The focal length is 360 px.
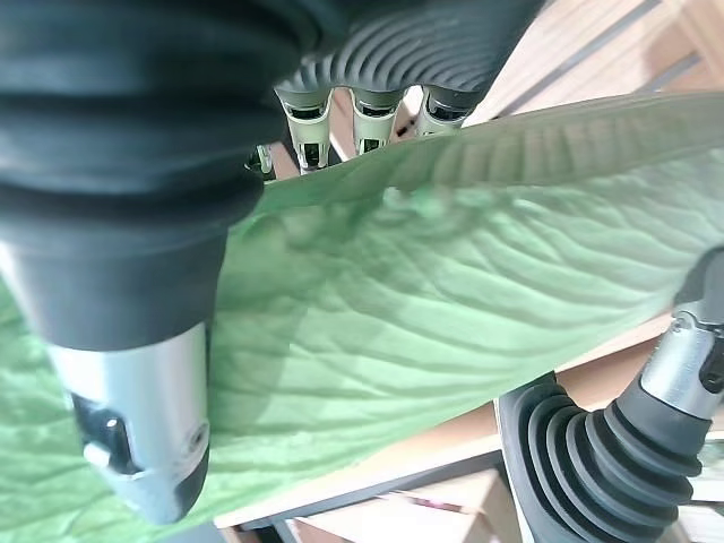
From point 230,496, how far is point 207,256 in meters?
0.077

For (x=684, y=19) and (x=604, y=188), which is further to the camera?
(x=684, y=19)

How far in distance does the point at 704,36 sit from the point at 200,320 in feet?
1.840

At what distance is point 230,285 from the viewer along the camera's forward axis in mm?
84

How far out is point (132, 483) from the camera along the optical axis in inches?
2.83

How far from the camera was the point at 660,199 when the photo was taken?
101mm

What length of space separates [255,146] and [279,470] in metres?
0.083

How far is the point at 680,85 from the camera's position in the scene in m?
0.398

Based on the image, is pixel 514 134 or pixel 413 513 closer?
pixel 514 134

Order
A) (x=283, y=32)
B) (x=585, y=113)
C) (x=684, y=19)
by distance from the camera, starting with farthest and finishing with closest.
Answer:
(x=684, y=19) → (x=585, y=113) → (x=283, y=32)

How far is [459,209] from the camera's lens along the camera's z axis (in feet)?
0.294

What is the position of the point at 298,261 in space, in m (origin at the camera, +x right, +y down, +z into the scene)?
(-0.011, -0.006, 0.086)

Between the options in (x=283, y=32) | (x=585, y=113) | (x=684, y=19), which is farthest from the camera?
(x=684, y=19)

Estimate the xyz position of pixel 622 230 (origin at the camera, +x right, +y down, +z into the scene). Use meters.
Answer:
(0.080, -0.017, 0.104)

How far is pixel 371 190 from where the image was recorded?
3.56 inches

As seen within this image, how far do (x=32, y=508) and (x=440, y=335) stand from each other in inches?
4.88

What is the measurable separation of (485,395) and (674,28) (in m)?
0.530

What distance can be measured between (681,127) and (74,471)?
0.175 meters

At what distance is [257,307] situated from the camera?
86 mm

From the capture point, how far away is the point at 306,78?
0.076 meters

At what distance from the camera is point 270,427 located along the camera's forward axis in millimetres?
93

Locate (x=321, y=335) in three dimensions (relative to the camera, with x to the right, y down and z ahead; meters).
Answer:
(-0.006, 0.012, 0.088)
